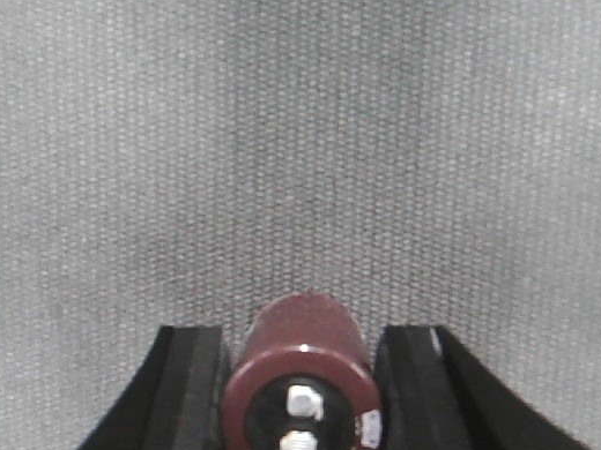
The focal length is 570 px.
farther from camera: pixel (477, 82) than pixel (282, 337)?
Yes

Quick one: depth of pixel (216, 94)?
~13.7cm

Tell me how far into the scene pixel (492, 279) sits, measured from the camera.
~14.3cm

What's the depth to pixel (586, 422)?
~14.7cm

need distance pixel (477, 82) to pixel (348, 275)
~5.6cm

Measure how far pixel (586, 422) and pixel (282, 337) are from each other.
~9.4cm

